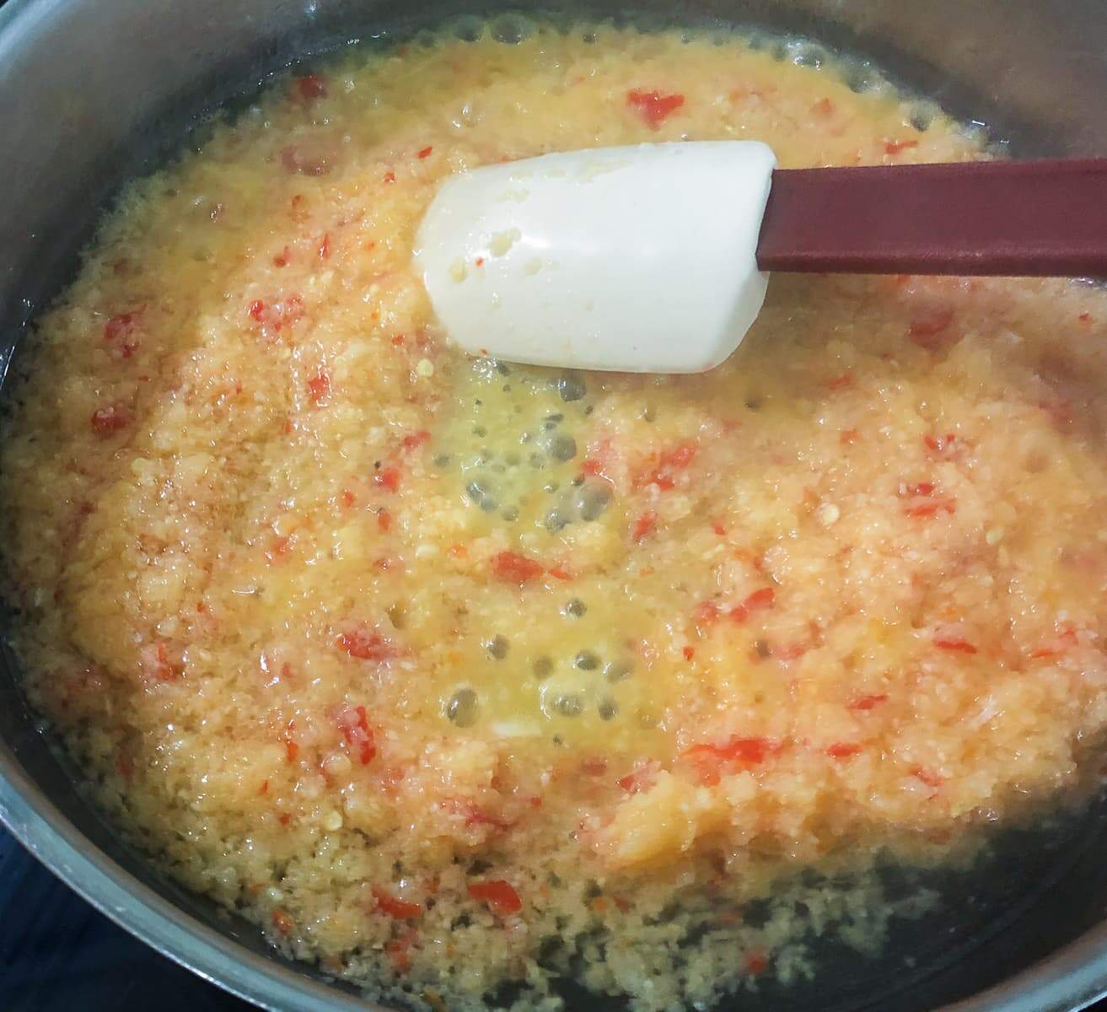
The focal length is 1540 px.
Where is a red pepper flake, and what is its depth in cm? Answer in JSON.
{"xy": [728, 754], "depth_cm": 34.5}
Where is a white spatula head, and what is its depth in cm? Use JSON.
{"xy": [601, 257], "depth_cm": 36.7}
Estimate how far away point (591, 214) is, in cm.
37.0
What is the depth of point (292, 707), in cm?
35.2
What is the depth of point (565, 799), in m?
0.350
